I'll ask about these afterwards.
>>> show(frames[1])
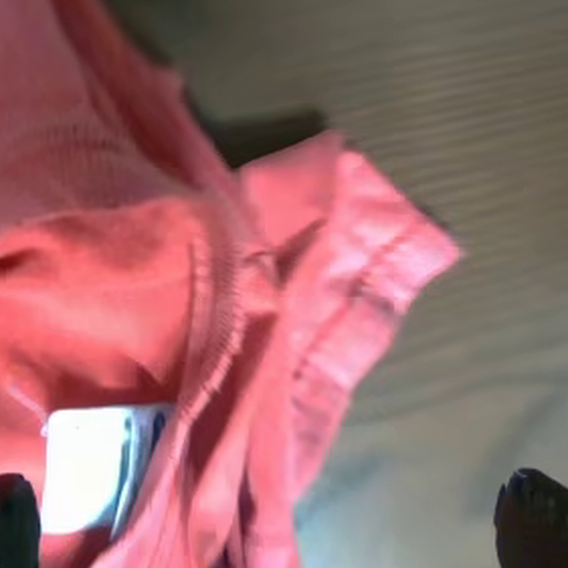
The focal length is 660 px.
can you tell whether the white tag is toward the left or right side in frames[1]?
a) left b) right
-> a)
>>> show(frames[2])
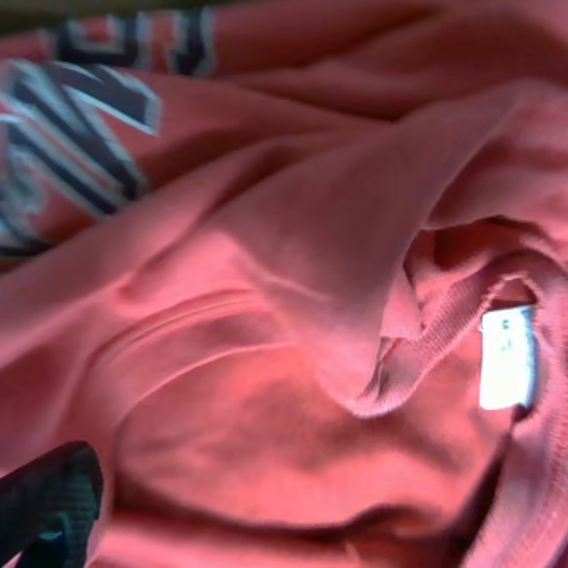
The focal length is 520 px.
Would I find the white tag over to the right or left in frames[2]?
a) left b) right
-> b)
